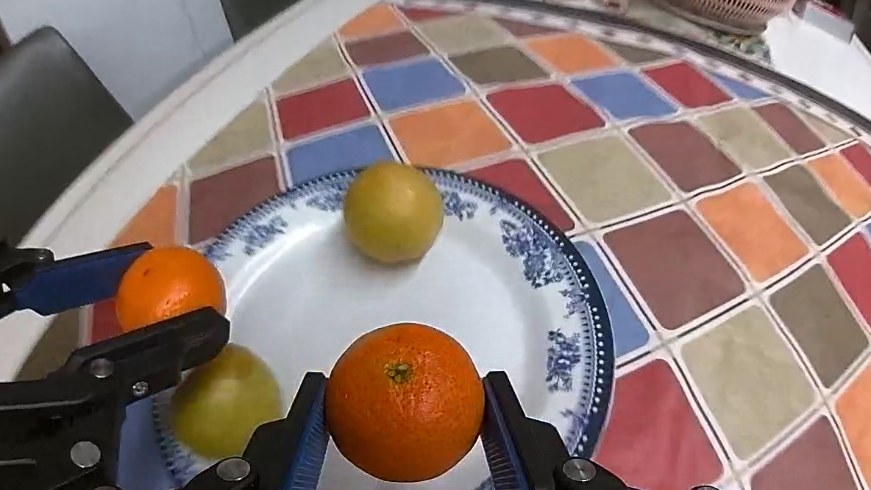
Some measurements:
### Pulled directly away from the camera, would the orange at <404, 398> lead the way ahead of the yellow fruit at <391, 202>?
no

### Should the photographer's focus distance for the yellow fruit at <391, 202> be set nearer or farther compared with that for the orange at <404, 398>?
farther

